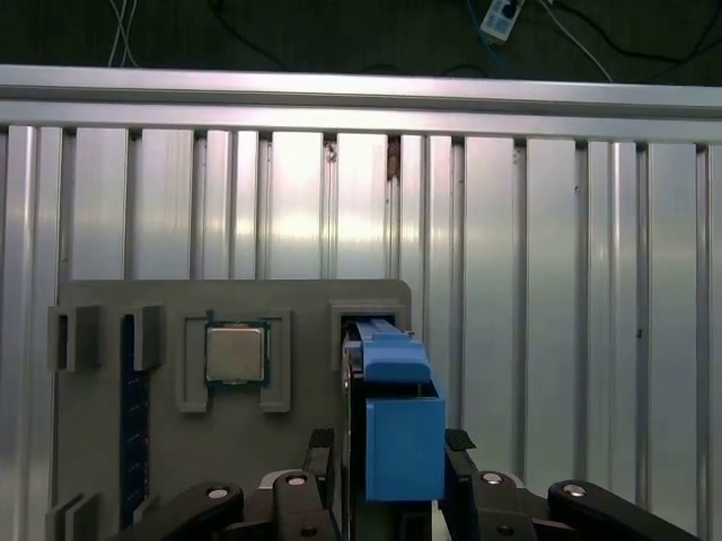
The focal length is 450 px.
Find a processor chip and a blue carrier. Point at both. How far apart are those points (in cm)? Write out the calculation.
Processor chip: pixel (235, 353), depth ≈ 25.1 cm
Blue carrier: pixel (401, 441), depth ≈ 11.5 cm
Offset across the image ≈ 8.0 cm
Depth offset = 25.1 − 11.5 = 13.6 cm
Distance = √(offset across the image² + depth offset²) = √(8.0² + 13.6²) = 15.8 cm
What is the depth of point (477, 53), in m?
1.138
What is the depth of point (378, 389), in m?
0.119
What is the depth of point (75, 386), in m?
0.262
